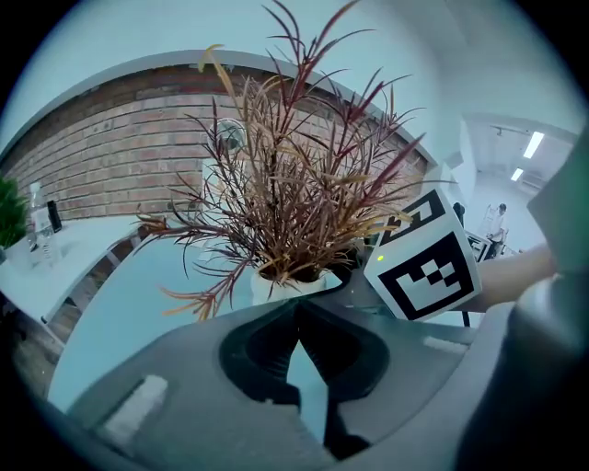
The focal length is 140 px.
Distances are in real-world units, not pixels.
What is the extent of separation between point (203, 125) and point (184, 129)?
0.084 meters

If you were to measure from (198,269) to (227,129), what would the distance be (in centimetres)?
41.9

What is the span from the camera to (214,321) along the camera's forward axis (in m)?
0.064

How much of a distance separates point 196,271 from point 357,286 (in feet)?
0.875

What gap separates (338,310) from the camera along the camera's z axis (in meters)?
0.080

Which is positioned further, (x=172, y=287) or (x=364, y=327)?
(x=172, y=287)

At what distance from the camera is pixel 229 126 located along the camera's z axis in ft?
1.150

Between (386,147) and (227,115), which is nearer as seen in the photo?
(227,115)

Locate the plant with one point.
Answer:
(294, 202)

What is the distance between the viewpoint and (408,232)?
3.10 inches

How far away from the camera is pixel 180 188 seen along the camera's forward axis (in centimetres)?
48.4

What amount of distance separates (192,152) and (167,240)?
0.397 m

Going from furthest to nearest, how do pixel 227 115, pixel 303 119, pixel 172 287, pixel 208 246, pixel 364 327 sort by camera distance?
1. pixel 303 119
2. pixel 227 115
3. pixel 208 246
4. pixel 172 287
5. pixel 364 327

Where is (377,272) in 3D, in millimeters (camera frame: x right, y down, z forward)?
(52, 25, 79)

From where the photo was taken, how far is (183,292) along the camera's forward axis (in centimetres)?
17.7

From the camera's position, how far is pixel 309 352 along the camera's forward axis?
8.9 cm

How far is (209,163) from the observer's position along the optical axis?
13.12 inches

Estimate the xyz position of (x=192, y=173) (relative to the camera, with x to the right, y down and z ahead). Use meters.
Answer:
(-0.436, -0.254, 0.484)
